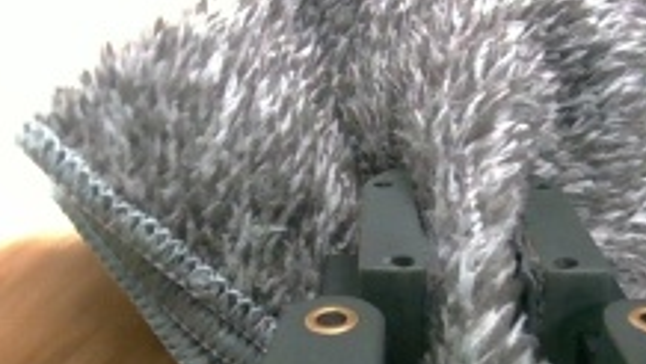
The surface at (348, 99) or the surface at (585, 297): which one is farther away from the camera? Probably the surface at (348, 99).
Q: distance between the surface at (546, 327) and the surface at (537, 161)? Around 4.0 cm, point to point.
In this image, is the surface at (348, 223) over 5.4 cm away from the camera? Yes
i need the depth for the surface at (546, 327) 8.0 cm or so.
